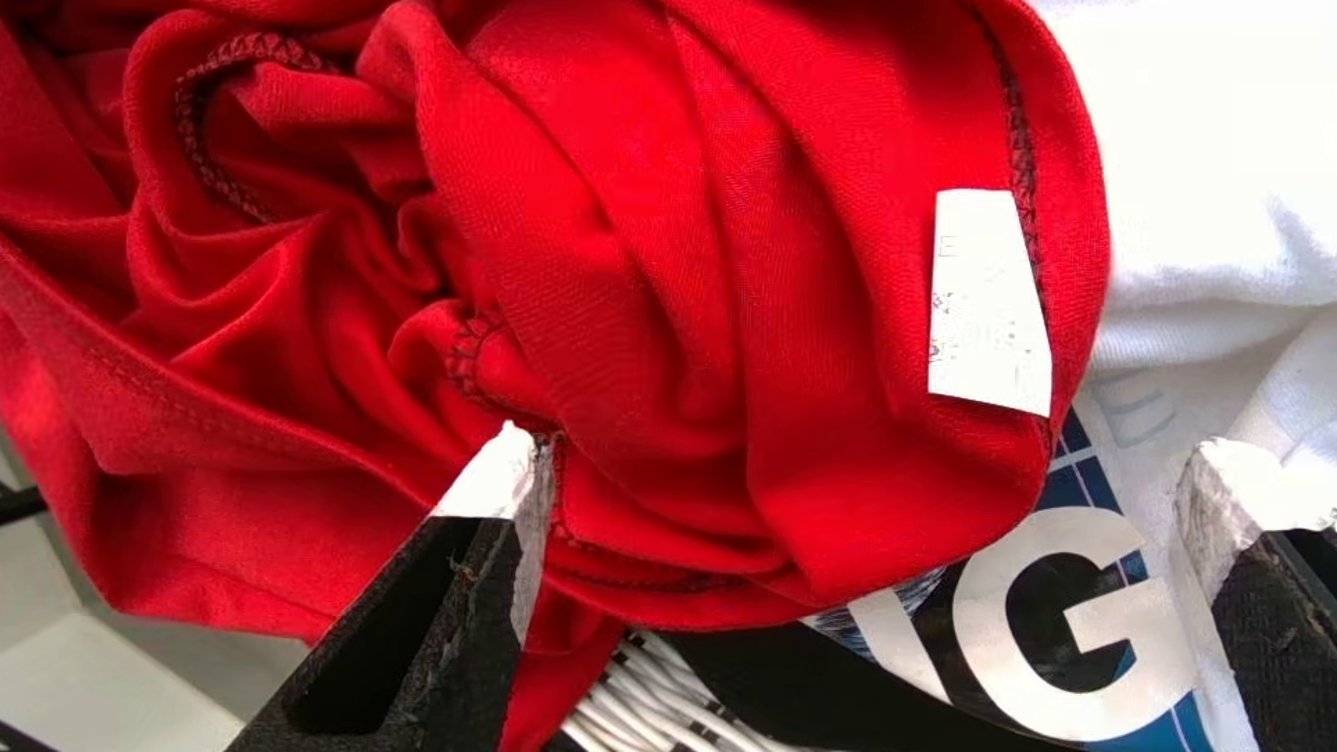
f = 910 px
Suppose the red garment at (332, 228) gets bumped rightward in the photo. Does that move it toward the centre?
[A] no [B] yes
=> B
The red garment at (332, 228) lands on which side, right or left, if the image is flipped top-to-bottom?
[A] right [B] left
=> B
